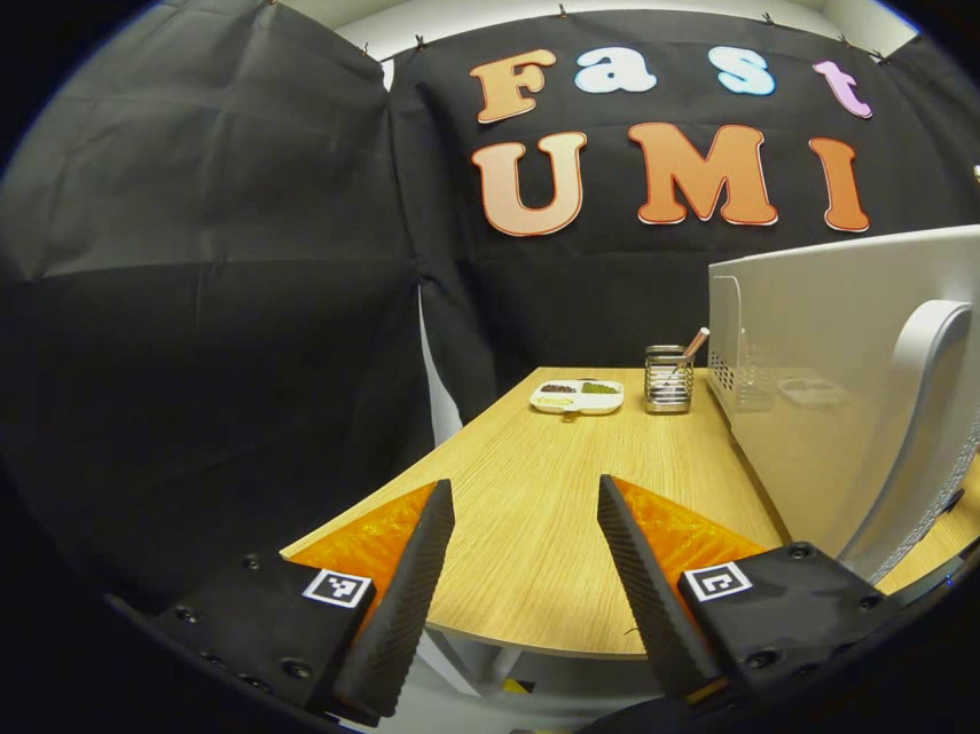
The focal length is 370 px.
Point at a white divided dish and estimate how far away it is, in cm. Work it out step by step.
Pixel: (551, 402)
Edge pixels: (530, 396), (624, 396)
Apparent size = 624 − 530 = 94 px
Physical size ≈ 16.8 cm
Depth = focal length × physical size ÷ apparent size = 370 × 16.8 ÷ 94 = 66.1 cm
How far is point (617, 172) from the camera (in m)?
0.835
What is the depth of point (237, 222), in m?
0.516
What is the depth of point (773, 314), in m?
0.286
